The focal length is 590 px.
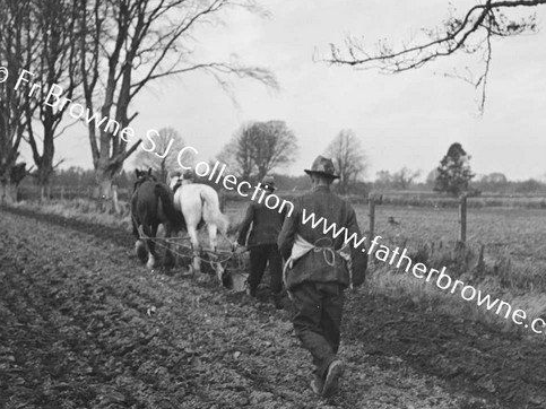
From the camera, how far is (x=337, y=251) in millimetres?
4737

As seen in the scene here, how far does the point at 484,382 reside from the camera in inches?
191

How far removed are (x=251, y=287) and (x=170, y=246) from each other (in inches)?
118

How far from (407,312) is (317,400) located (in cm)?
284

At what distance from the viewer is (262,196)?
24.9ft

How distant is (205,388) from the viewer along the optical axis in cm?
460

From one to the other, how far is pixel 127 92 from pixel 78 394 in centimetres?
1845

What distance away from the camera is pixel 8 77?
3004 centimetres

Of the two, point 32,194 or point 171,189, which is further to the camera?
point 32,194

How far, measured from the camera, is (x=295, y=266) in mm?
4770

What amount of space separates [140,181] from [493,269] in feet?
20.8

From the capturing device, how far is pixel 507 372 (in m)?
5.02

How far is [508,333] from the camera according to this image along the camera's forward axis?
6.21 m

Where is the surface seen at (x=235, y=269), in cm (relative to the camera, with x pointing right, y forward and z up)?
(-54, 861, -95)

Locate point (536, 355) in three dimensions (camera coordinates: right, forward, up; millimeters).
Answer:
(2468, 5471, -1415)

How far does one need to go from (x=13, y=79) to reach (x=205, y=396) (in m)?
29.6

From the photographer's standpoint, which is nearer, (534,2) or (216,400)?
(216,400)

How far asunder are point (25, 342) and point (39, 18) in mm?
25623

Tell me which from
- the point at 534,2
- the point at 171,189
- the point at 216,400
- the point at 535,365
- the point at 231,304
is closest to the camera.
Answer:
the point at 216,400

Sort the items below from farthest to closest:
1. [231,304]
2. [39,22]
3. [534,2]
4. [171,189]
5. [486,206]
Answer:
[486,206]
[39,22]
[171,189]
[231,304]
[534,2]

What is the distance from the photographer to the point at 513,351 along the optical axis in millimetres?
5500

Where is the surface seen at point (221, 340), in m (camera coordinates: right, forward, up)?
(-0.51, 5.87, -1.35)

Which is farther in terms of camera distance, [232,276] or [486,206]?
[486,206]
